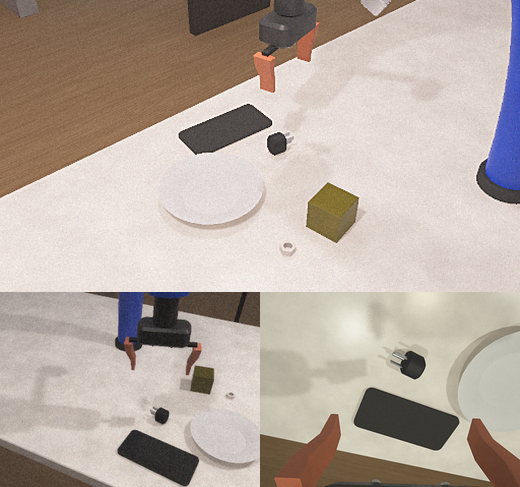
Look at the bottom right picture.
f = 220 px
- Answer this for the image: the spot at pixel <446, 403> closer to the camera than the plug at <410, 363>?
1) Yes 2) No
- 2) No
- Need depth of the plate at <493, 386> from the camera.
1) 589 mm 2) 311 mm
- 2) 311 mm
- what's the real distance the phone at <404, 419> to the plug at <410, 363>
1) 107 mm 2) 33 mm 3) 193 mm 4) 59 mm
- 1) 107 mm
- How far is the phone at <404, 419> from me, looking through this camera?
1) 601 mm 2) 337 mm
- 2) 337 mm
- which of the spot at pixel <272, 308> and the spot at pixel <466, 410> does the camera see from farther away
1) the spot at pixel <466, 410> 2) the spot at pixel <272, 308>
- 1) the spot at pixel <466, 410>
